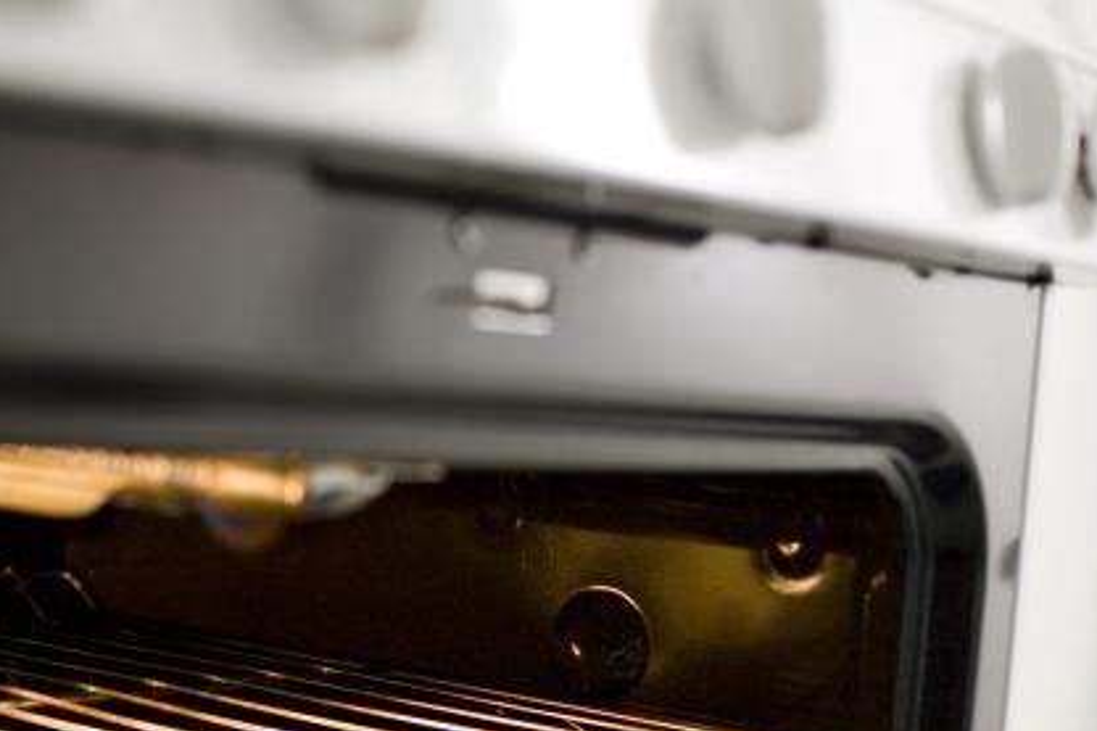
**Question:** i need the depth for the white control knob at (x=1021, y=127)
Reply in plain English.
**Answer:** The z-distance from the camera to the white control knob at (x=1021, y=127) is 912 mm.

**Question:** What's the distance between the spot at (x=686, y=508) and the white control knob at (x=1021, y=127)? Reply in plain English.
**Answer:** Measured point to point, the spot at (x=686, y=508) and the white control knob at (x=1021, y=127) are 194 mm apart.

**Question:** Looking at this photo, what's the depth of the spot at (x=694, y=275)? Reply in plain English.
**Answer:** The distance from the camera to the spot at (x=694, y=275) is 853 mm.

**Question:** Tell me if the spot at (x=686, y=508) is beyond 500 mm from the camera.
**Answer:** Yes.

**Question:** How far off is the spot at (x=789, y=647) from whoever took this picture? Reply in plain English.
**Answer:** In camera coordinates, the spot at (x=789, y=647) has a depth of 1027 mm.

**Question:** How far does the spot at (x=789, y=647) sit from the spot at (x=694, y=275)? Reply in plain English.
**Answer:** The spot at (x=789, y=647) lies at a distance from the spot at (x=694, y=275) of about 210 mm.

**Question:** what is distance of the spot at (x=750, y=354) to the camera
Reply in plain English.
**Answer:** The depth of the spot at (x=750, y=354) is 873 mm.

